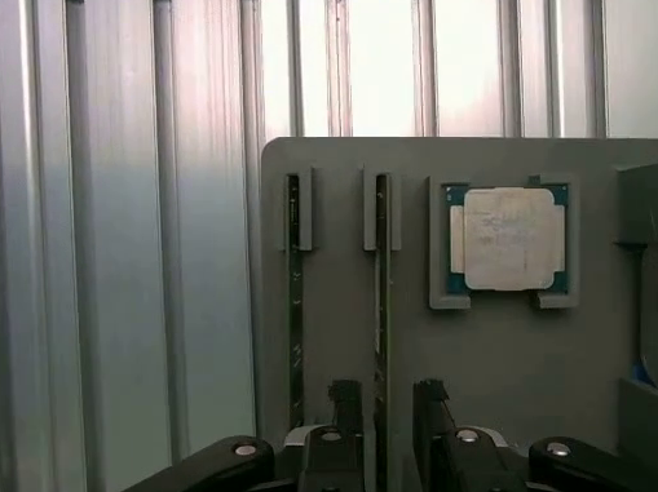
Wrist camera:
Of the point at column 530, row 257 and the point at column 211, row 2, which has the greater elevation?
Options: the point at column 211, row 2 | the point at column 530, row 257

the point at column 530, row 257

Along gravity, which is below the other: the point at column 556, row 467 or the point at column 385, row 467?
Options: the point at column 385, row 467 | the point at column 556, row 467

the point at column 385, row 467

